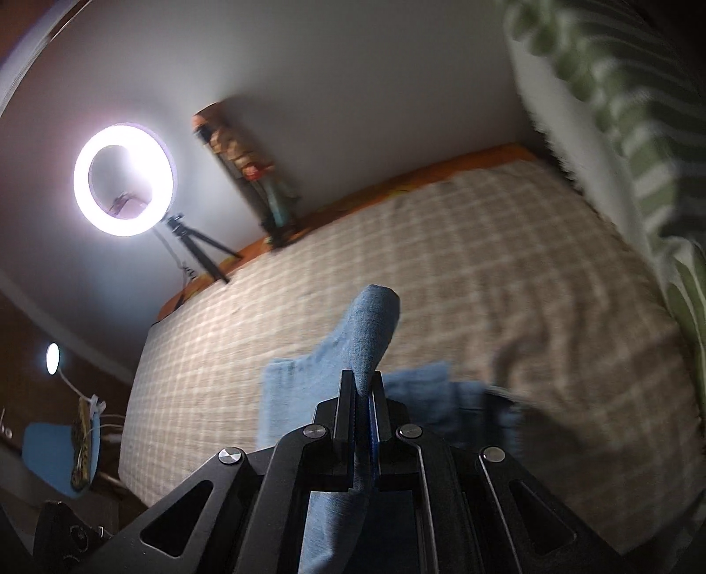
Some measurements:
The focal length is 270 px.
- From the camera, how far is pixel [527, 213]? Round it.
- 0.30 meters
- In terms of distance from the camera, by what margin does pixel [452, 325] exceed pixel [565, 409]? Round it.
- 0.10 meters
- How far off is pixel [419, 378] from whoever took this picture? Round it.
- 0.20 meters
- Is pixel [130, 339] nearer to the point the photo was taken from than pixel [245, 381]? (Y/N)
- N
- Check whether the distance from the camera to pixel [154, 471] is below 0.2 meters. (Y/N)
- N
